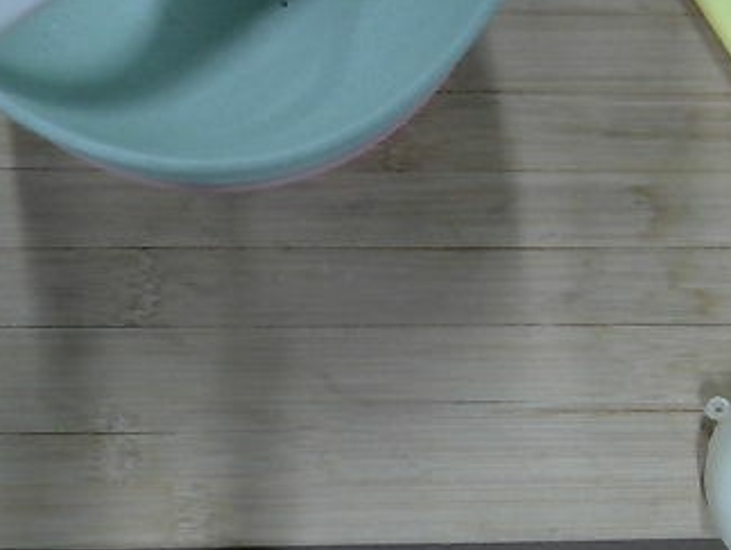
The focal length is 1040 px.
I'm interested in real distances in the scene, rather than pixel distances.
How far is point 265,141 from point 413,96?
3.4 centimetres

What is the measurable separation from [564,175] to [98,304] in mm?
140

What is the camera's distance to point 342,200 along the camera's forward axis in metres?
0.304

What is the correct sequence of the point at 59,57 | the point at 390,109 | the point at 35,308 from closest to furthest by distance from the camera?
the point at 390,109, the point at 59,57, the point at 35,308

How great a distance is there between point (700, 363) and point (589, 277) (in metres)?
0.041

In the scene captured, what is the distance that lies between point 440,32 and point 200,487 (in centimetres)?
15.1

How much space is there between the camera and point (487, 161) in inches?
12.04

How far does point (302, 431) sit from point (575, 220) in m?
0.101

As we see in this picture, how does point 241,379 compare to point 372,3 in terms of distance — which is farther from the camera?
point 241,379

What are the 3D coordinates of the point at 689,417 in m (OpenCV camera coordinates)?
(0.095, 0.042, 0.304)

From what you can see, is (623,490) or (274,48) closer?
(274,48)

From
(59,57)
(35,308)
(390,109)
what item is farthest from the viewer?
(35,308)

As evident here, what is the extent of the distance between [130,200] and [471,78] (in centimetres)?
10.4

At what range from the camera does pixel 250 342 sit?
301mm

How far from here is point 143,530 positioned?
298 mm

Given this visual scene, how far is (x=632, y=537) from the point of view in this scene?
0.302m

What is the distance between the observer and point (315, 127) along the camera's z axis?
0.729 feet

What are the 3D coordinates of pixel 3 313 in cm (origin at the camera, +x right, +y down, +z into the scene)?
(-10.3, 1.1, 30.0)

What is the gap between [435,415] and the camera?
30.2 cm

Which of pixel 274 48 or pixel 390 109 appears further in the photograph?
pixel 274 48

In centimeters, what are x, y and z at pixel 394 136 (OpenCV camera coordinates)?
(0.9, -4.0, 30.5)

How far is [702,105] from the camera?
0.308 m

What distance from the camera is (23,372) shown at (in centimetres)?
29.9
